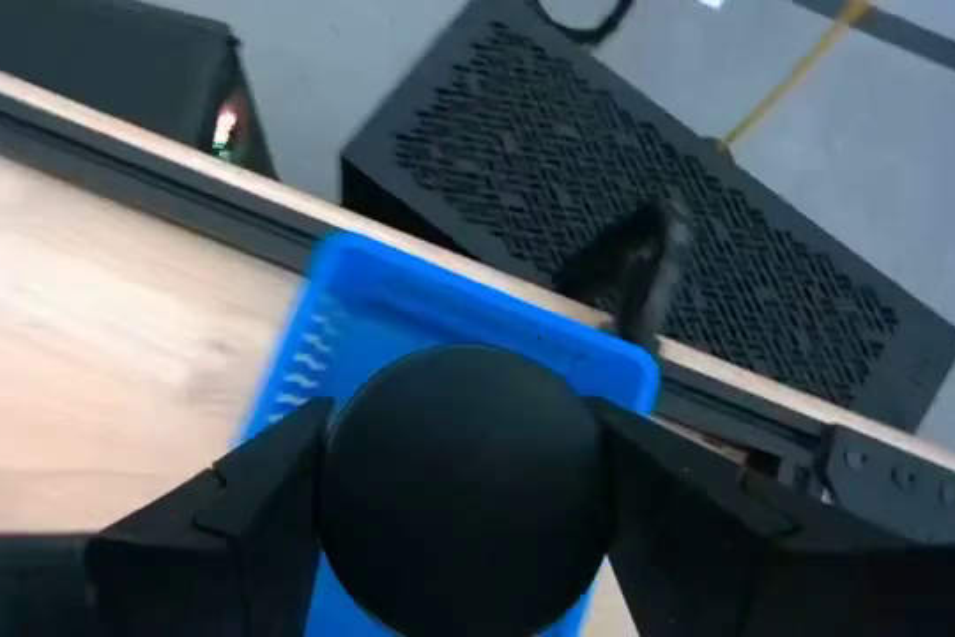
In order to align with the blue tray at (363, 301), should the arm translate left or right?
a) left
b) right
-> a
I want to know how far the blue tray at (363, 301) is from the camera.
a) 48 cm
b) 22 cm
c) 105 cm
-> b
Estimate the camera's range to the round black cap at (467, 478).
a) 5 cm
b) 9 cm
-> b
